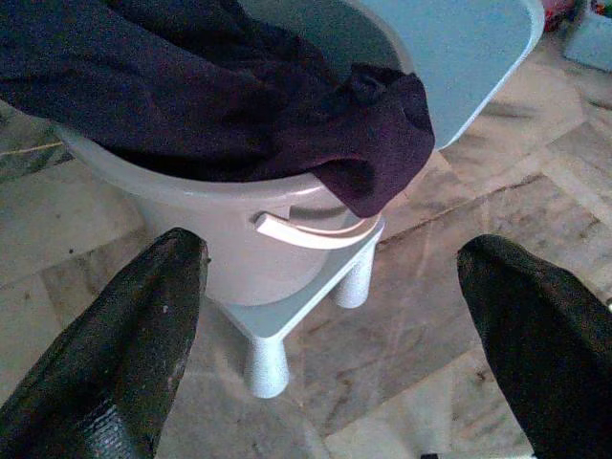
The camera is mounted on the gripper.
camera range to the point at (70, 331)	63 millimeters.
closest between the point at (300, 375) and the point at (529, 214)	The point at (300, 375).
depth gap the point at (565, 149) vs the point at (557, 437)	1161 millimeters.
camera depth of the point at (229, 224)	287 millimeters.
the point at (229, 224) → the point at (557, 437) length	245 millimeters.
